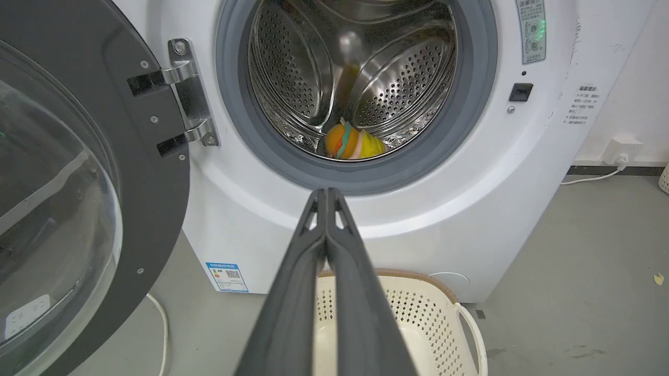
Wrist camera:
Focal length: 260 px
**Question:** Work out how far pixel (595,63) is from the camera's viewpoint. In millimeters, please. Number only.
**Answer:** 258

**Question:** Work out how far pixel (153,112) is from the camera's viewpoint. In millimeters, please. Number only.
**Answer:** 280

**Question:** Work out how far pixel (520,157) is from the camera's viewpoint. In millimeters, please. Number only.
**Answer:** 335

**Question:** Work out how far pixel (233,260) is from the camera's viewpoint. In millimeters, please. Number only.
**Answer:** 517

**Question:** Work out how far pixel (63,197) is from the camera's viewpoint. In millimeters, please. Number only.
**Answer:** 238

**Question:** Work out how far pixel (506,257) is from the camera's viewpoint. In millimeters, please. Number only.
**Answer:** 451

